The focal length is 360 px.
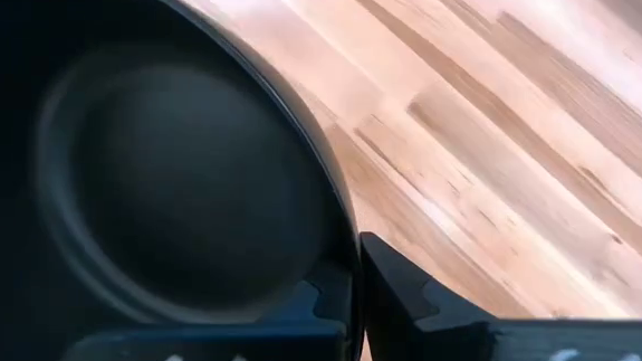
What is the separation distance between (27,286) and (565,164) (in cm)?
37.3

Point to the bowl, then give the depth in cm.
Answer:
(189, 169), 13.4 cm

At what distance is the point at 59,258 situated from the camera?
0.149 metres

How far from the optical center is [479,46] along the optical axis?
1.029 feet

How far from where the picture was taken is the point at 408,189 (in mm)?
351

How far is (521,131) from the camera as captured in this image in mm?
315

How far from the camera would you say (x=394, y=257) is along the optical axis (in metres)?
0.085

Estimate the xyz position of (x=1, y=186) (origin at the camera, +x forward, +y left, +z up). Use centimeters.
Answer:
(14.0, 12.4, -0.2)

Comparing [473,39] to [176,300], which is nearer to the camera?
[176,300]

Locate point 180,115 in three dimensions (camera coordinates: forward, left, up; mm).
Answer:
(129, 50, 23)

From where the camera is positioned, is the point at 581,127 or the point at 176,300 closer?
the point at 176,300

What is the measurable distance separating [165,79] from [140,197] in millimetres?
48

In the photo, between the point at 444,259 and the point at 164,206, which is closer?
the point at 164,206

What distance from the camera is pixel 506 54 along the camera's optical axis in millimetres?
309

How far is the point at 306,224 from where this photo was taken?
0.125m

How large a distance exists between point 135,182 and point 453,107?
0.276 m

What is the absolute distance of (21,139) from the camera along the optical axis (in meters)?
0.138

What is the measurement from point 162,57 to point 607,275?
1.258 feet
